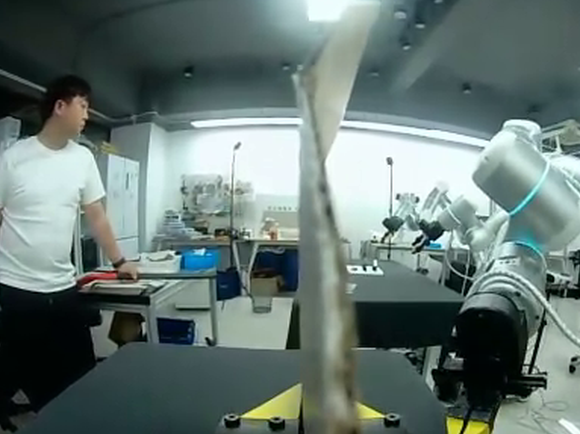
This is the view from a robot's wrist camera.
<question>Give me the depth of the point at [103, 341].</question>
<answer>around 234.9 cm</answer>
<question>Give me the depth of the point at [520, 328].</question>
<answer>around 25.3 cm</answer>
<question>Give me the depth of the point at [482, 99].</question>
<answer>around 425.1 cm</answer>
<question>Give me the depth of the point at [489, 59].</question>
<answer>around 319.5 cm</answer>
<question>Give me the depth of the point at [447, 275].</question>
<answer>around 332.0 cm</answer>
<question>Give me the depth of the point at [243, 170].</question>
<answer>around 480.6 cm</answer>
